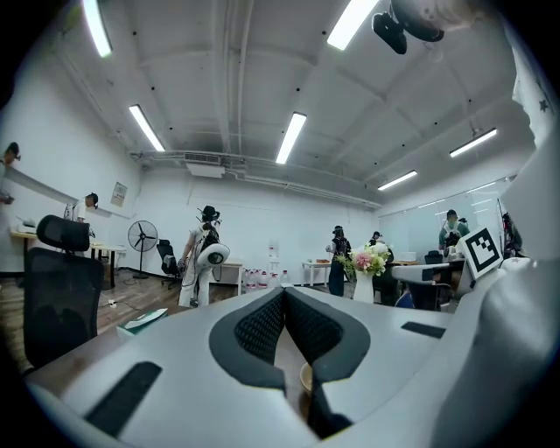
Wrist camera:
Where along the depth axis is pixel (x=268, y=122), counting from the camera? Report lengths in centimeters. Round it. Approx. 233 cm.
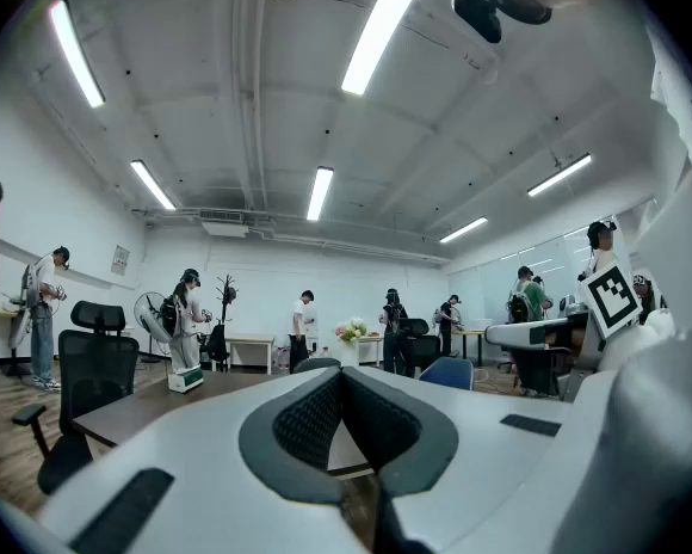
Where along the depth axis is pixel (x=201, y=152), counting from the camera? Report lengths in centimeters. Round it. Approx. 192 cm.
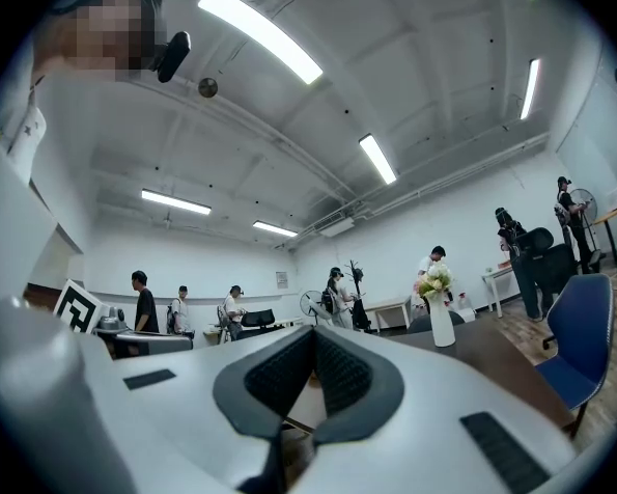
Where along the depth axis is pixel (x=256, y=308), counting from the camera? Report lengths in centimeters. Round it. Approx. 384 cm.
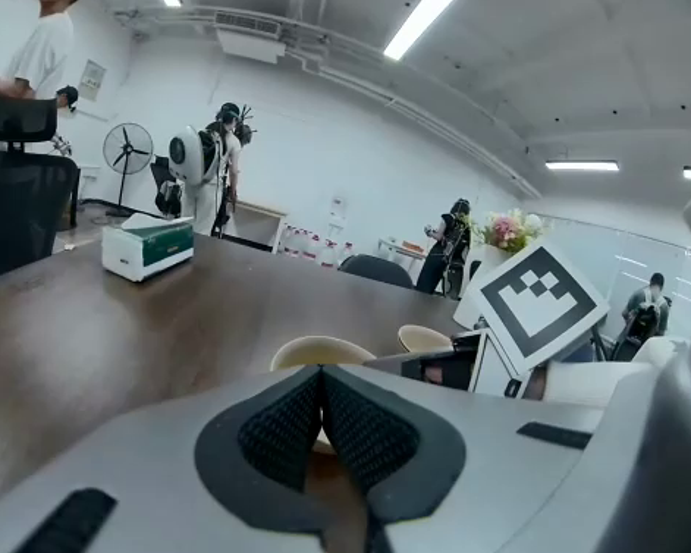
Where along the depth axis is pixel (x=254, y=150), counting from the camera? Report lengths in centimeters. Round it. Approx. 268 cm.
